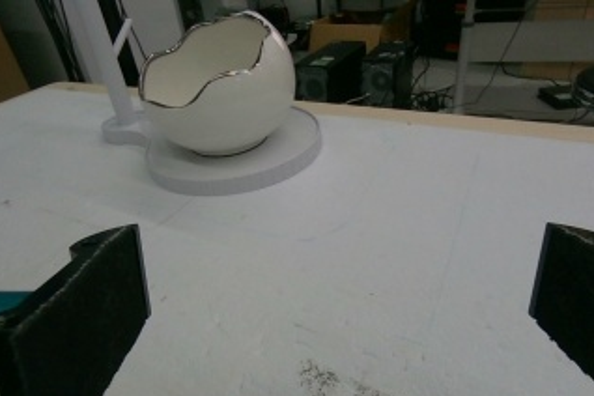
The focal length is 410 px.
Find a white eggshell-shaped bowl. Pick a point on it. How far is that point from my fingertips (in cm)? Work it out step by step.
Where the fingertips would meet: at (326, 247), depth ≈ 11.2 cm
White eggshell-shaped bowl: at (217, 86), depth ≈ 29.3 cm
Ahead = object depth - fingertip depth = 29.3 - 11.2 = 18.1 cm
Right of the fingertips ≈ -6.4 cm
Down from the fingertips ≈ -10.5 cm
Straight-line distance = √(ahead² + right² + down²) = √(18.1² + (-6.4)² + (-10.5)²) = 21.9 cm
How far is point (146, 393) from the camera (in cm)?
19.5
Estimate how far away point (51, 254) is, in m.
0.290
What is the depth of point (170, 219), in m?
0.311
